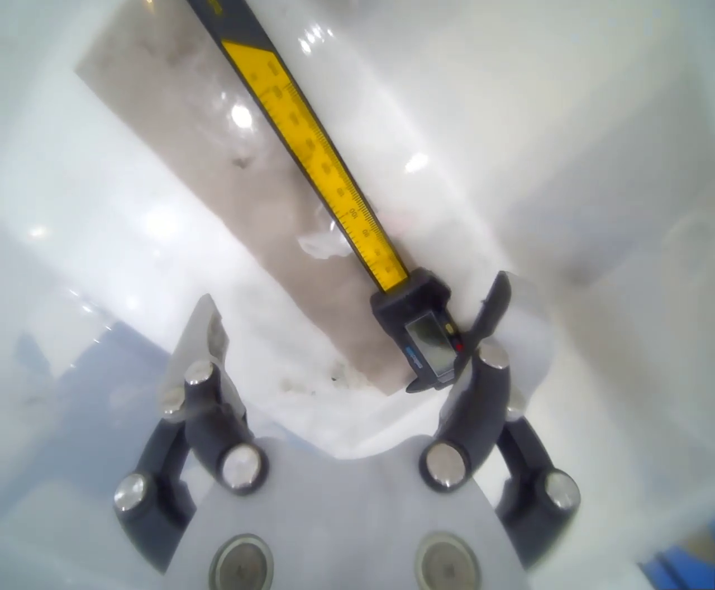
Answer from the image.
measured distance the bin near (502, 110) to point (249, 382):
188 millimetres
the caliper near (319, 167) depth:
103 millimetres
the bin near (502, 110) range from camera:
106 millimetres
